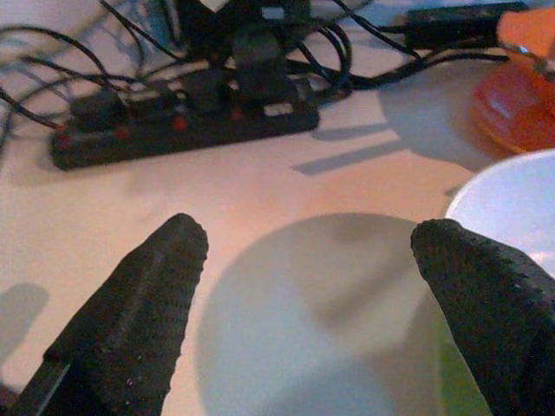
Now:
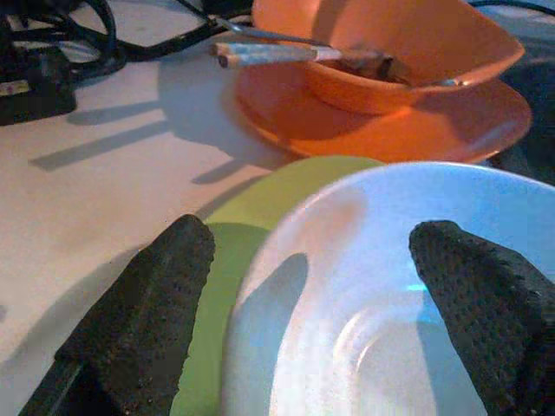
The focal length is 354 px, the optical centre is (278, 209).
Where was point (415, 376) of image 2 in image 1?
out of view
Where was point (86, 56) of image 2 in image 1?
[319, 86]
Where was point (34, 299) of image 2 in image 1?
[325, 273]
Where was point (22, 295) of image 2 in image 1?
[316, 269]
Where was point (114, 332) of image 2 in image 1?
on the gripper
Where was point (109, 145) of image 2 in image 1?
[353, 157]
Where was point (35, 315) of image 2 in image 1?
[330, 285]
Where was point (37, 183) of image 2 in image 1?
[302, 183]
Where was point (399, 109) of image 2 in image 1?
out of view
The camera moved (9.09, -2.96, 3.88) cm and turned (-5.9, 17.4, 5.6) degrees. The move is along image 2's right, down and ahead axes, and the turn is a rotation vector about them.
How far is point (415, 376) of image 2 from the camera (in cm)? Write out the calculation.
Match in image 1: out of view, so can't triangulate
Depth by eye ≈ 14.2 cm
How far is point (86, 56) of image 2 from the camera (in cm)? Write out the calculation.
Match in image 1: (319, 86)
Lens distortion: small
With the camera's turn undone = (319, 86) rotated by (5.9, -17.4, -5.6) degrees = (195, 43)
Parallax in x = 195 - 86 = 109 px
Pixels from centre = 195 - 278 = -83 px
Depth = (focal length * move right - pixels from centre * move ahead) / parallax = (354 * 9.09 - (-83) * 3.88) / 109 = (3217.86 - (-322.04)) / 109 = 3539.9 / 109 = 32.5 cm
